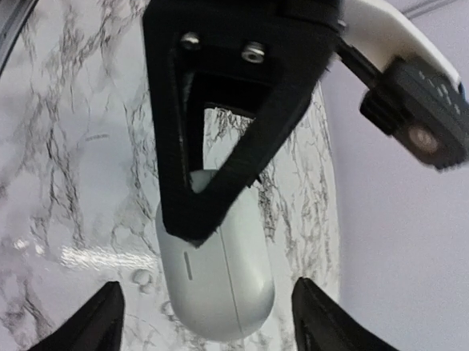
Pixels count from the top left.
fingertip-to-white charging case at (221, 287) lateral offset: Right by 4mm.
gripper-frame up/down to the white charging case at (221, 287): Up by 13mm.
